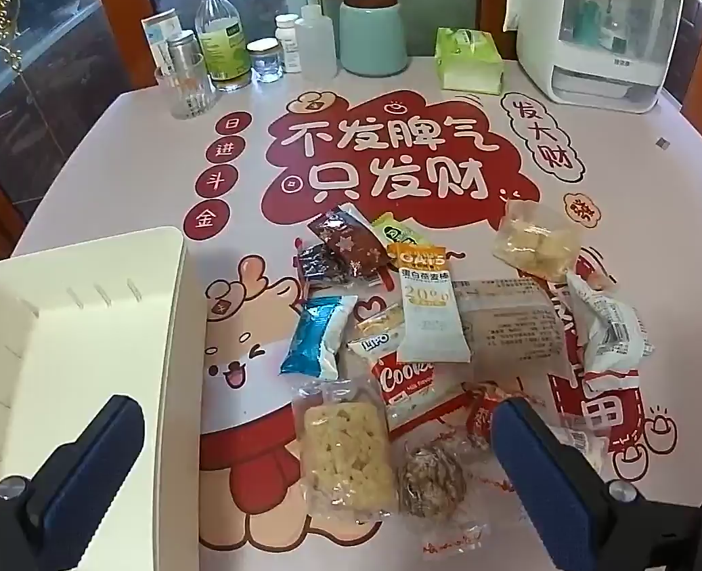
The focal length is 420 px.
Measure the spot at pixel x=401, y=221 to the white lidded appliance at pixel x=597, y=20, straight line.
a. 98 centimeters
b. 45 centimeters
b.
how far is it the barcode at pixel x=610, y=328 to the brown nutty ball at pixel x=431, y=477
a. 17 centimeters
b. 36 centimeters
a.
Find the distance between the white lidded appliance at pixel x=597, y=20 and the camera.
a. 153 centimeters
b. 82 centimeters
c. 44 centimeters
c.
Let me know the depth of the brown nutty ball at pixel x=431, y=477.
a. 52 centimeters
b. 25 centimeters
b.
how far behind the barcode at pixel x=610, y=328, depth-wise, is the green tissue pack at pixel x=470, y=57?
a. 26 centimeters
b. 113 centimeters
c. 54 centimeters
a.
